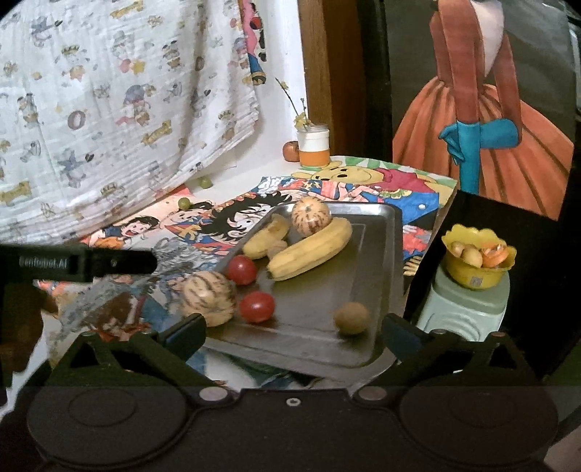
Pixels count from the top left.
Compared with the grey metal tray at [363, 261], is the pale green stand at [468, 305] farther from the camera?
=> Yes
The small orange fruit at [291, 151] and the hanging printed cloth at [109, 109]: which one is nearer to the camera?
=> hanging printed cloth
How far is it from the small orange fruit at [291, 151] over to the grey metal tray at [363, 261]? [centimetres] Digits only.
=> 51
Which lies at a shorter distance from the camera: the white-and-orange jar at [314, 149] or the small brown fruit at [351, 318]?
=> small brown fruit
